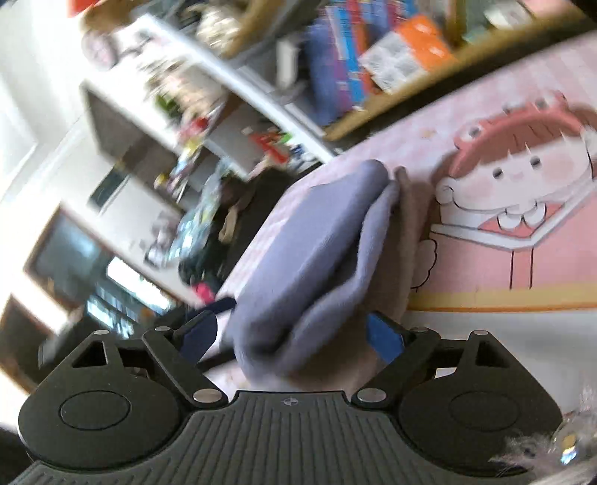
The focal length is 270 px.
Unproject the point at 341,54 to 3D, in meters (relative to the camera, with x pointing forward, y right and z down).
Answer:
(0.436, 0.103, -0.373)

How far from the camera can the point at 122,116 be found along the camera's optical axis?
1.486m

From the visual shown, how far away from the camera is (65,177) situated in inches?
81.62

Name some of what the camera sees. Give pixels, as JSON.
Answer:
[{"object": "brown cloth", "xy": [410, 209]}]

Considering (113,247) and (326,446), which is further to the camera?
(113,247)

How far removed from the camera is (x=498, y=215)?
15.5cm

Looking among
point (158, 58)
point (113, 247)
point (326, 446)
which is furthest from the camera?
point (113, 247)

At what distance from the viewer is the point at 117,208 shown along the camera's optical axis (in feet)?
7.954

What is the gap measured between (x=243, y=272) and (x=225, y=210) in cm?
28.0

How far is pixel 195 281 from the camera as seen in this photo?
935mm

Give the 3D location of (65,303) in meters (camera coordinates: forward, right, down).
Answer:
(2.109, -2.249, 0.557)

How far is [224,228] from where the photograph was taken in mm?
789

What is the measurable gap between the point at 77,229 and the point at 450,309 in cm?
305.8

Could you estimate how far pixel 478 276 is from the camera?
0.147 meters

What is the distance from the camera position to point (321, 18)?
1.262 feet

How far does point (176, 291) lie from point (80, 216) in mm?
1286

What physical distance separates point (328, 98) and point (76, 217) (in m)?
2.697

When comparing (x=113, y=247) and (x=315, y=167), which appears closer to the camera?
(x=315, y=167)
